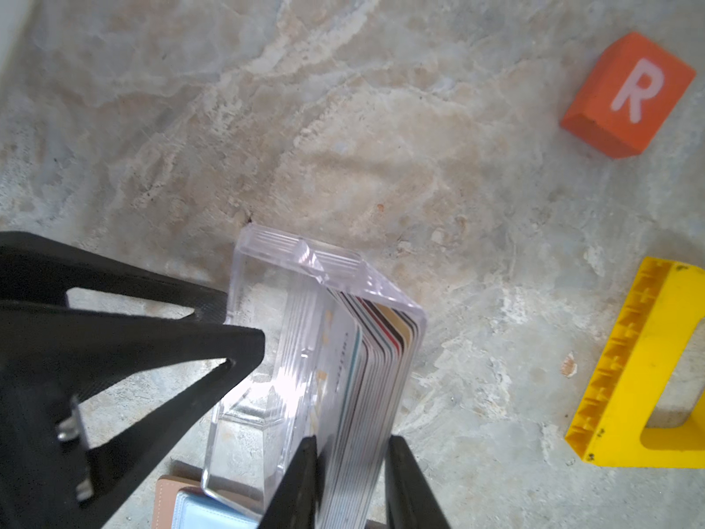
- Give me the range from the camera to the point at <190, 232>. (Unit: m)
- About 0.153 metres.
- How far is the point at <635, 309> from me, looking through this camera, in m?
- About 0.137 metres.
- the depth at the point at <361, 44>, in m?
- About 0.135 metres.
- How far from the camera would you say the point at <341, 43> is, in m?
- About 0.136 metres.
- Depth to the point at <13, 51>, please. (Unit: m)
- About 0.146 metres.
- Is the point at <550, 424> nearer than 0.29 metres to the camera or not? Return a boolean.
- True
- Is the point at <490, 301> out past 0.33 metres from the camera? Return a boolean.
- False
